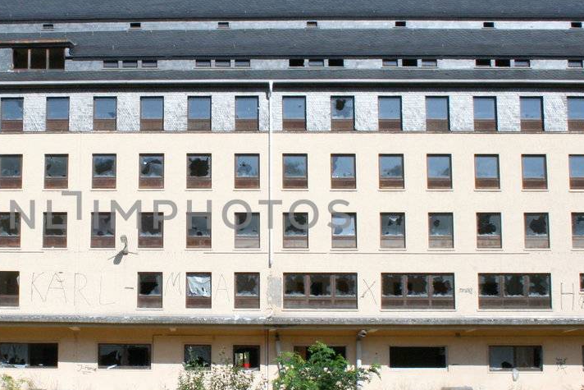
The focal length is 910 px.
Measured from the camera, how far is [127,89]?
36742 mm

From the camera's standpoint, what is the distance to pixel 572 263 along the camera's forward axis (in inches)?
1483

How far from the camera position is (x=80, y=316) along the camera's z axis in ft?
114

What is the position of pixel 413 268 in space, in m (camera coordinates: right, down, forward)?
(4.71, 2.92, 36.85)

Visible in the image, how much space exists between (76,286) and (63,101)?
7.65 metres

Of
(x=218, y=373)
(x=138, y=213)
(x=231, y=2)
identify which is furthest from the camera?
(x=231, y=2)

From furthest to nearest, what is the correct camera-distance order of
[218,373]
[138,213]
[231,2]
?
1. [231,2]
2. [138,213]
3. [218,373]

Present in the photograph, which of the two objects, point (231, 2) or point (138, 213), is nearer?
point (138, 213)

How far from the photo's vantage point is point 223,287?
35.7 meters

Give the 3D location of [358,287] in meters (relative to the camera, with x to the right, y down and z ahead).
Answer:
(2.56, 3.65, 36.49)

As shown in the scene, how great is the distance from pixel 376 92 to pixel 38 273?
15.4 m

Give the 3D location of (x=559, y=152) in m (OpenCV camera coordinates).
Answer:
(10.56, -1.69, 38.39)

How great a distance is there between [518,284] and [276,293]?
9.54 meters

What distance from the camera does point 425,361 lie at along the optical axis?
37.0 meters

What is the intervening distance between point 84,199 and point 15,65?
22.6ft

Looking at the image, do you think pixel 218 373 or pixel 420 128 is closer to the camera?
pixel 218 373

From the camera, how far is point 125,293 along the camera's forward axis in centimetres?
3527

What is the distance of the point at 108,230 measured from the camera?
117 ft

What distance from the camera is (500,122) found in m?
38.3

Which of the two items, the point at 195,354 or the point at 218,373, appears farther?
the point at 195,354

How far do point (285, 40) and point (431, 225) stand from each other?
1001 cm

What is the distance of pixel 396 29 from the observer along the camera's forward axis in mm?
41321

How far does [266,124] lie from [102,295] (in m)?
9.49
